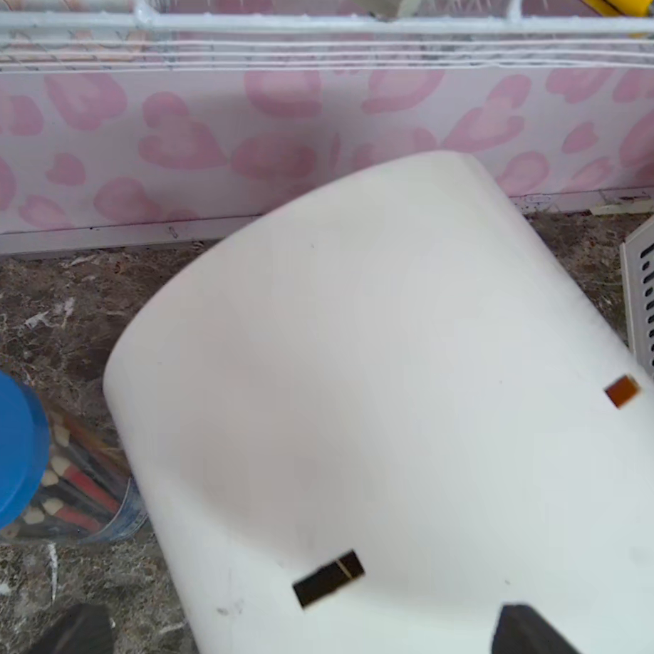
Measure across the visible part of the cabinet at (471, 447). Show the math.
Real span ≈ 17.7 cm
Opposite edges: (182, 606), (634, 359)
Span in the image = √((634 − 182)² + (606 − 359)²) = 515 px
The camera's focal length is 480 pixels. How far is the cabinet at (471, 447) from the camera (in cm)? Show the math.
Depth = focal length × real span ÷ span in the image = 480 × 17.7 ÷ 515 = 16.5 cm
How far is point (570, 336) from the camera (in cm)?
16.6
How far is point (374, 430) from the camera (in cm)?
15.1
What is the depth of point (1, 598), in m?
0.350
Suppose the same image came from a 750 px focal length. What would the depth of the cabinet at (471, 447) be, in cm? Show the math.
Depth = focal length × real span ÷ span in the image = 750 × 17.7 ÷ 515 = 25.8 cm
